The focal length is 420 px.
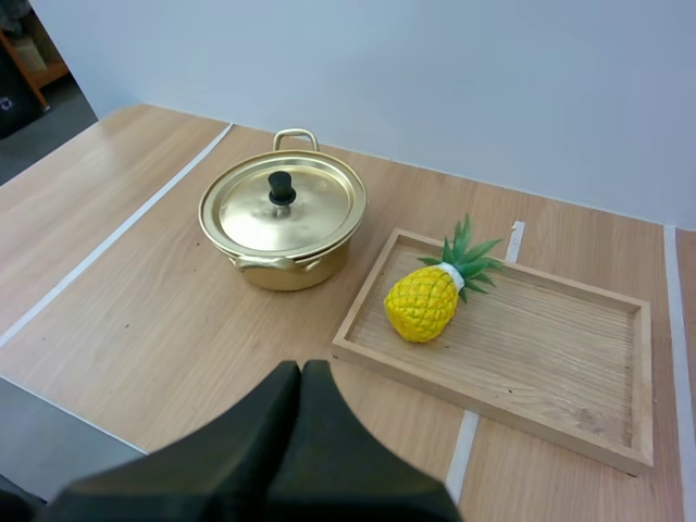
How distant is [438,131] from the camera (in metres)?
0.533

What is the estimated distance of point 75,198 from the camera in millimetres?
554

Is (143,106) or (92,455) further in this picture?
(92,455)

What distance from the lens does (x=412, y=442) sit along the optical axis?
34.4 centimetres

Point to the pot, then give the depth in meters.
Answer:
[283, 213], 0.414 meters

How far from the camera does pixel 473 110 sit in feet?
1.621

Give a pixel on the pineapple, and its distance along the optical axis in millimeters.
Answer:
[426,299], 357 millimeters

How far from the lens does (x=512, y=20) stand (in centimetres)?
40.8

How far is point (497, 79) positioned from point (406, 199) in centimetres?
17.0

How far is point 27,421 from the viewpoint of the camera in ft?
3.609

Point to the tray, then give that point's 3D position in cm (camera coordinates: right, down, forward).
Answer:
[564, 363], at (19.3, 8.9, 37.7)

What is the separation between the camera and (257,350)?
1.322ft

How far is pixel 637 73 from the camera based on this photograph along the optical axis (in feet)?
1.311

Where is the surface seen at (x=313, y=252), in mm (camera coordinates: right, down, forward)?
(-33, -11, 381)

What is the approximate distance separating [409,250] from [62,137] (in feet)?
7.040

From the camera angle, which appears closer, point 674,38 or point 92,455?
point 674,38

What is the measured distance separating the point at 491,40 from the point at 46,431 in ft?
4.326

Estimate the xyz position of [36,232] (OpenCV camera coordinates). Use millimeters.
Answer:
(-387, -41, 514)

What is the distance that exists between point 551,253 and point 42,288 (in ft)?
1.855

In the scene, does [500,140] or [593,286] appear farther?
[500,140]
